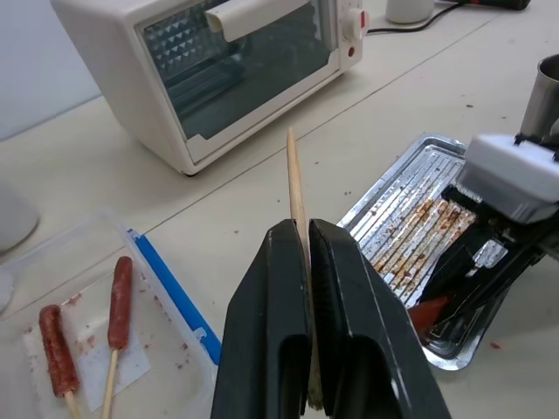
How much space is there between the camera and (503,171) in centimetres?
16.5

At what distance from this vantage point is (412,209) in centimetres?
31.6

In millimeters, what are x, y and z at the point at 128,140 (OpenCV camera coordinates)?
(-215, -104, 507)

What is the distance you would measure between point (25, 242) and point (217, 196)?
0.230 metres

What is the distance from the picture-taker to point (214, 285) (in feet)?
1.004

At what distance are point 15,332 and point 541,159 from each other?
39.8 centimetres

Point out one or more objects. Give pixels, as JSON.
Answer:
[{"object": "wooden skewer", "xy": [295, 175]}]

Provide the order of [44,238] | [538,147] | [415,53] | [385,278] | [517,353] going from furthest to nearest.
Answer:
[415,53]
[44,238]
[385,278]
[517,353]
[538,147]

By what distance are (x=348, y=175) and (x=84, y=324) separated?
291 millimetres

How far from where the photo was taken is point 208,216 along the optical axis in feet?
1.223

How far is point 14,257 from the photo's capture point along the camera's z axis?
0.387 meters

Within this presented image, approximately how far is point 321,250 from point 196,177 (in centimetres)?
36.1

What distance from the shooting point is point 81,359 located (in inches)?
11.08

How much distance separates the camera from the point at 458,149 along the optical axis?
13.90 inches

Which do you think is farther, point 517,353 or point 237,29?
point 237,29

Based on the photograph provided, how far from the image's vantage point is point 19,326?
306 mm

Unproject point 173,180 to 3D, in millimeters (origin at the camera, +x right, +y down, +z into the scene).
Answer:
(-126, -38, 429)

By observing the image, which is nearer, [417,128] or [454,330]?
[454,330]
